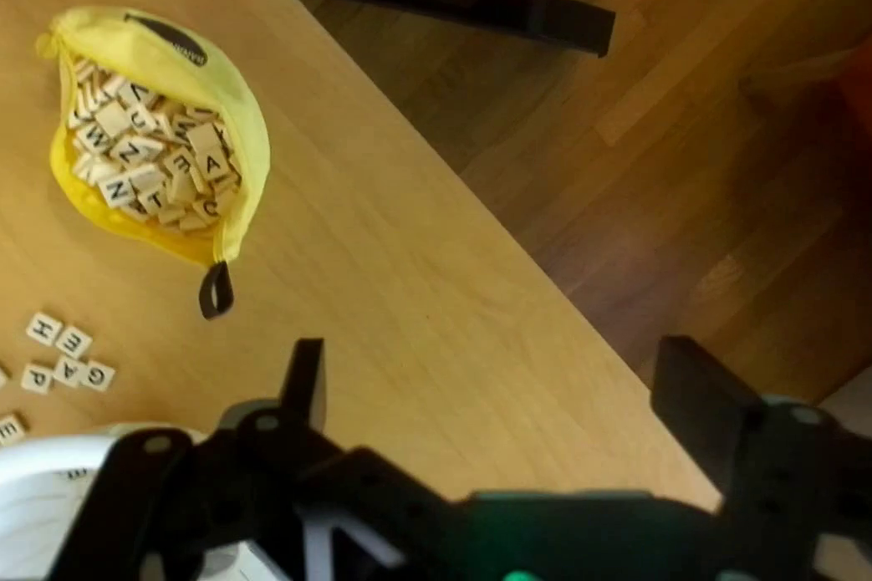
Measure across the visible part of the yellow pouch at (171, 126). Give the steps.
Physical size: about 13.5 cm
Opposite edges: (92, 221), (228, 59)
Apparent size = sqrt((228 - 92)^2 + (221 - 59)^2) = 212 px
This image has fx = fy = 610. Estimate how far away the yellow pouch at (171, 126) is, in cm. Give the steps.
Depth = focal length * physical size / apparent size = 610 * 13.5 / 212 = 38.8 cm
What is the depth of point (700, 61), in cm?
111.8
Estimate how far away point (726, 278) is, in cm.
120.6
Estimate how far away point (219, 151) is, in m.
0.41
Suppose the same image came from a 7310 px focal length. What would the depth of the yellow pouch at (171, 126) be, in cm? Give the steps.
Depth = focal length * physical size / apparent size = 7310 * 13.5 / 212 = 465.5 cm
